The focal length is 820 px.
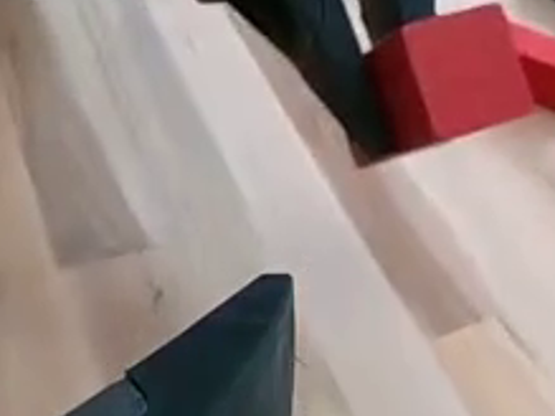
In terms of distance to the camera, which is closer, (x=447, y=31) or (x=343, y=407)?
(x=447, y=31)

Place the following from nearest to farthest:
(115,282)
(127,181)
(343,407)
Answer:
(343,407)
(115,282)
(127,181)

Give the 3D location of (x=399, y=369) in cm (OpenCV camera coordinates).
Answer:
(5.1, 6.6, 33.9)

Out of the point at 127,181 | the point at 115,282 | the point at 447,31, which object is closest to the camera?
the point at 447,31

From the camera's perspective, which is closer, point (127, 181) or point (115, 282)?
point (115, 282)

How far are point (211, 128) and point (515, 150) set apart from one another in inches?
6.45

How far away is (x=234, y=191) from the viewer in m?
0.396

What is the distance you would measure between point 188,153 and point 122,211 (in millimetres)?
48

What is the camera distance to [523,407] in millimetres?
331

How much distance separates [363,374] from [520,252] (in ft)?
0.355

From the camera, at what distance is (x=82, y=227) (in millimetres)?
373

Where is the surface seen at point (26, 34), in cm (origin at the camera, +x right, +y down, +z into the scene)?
(-13.6, -9.5, 45.9)

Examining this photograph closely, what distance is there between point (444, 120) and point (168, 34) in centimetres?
30.5

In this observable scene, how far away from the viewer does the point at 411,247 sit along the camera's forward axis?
0.383m

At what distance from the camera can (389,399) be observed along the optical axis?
0.329m

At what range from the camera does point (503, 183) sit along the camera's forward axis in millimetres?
419

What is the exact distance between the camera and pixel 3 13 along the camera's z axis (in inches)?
18.48

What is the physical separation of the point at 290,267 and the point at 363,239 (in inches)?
1.56

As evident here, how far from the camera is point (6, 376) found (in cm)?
32.1

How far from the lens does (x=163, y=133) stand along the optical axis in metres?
0.418

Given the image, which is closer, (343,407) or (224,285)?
(343,407)

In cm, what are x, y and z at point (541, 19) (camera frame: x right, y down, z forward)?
(17.7, -12.6, 52.9)

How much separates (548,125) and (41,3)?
299 mm
